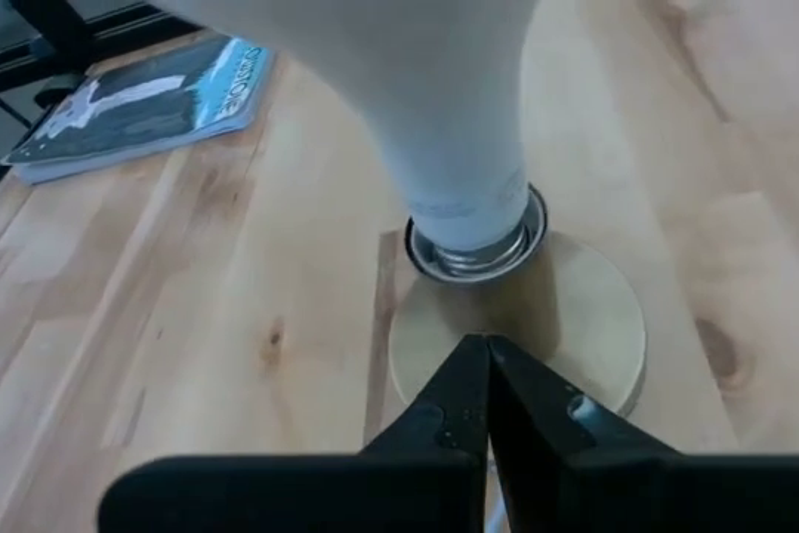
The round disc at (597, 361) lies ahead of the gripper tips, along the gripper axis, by 0.036 metres.
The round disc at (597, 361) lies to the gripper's right.
